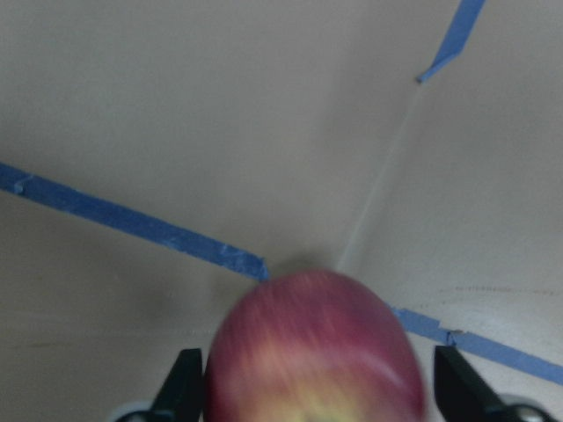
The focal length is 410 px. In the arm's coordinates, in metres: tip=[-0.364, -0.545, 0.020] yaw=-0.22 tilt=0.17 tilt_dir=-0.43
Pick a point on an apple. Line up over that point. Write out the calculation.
Apple: at (310, 349)
Spot straight below the gripper: (315, 358)
Offset right in the image ≈ -0.009 m
Offset up in the image ≈ 0.021 m
Image right, in the arm's axes = (cos(yaw), sin(yaw)) = (cos(-0.22), sin(-0.22)) = (0.976, -0.218)
Image up, in the arm's axes = (-sin(yaw), cos(yaw)) = (0.218, 0.976)
Move = offset right · image right + offset up · image up = -0.009 · (0.976, -0.218) + 0.021 · (0.218, 0.976) = (-0.004, 0.022) m
Goal = tip + move = (-0.364, -0.545) + (-0.004, 0.022) = (-0.368, -0.523) m
Distance to move = √((-0.004)² + 0.022²) = 0.022 m
Already lined up (within 0.02 m)? 0.022 ≥ 0.02, so no
